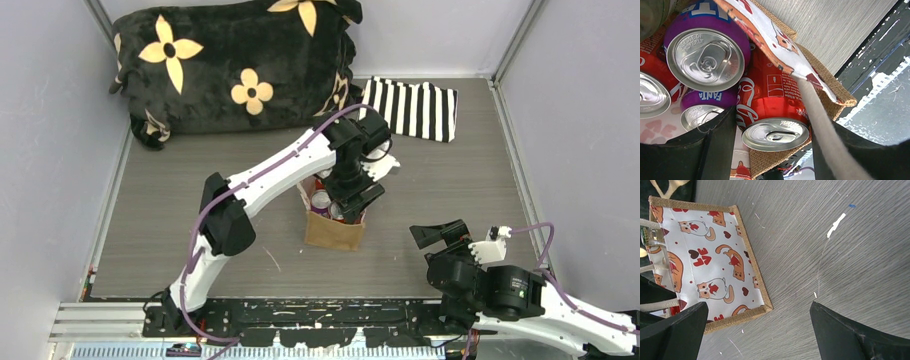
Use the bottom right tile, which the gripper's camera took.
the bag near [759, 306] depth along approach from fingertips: 0.09 metres
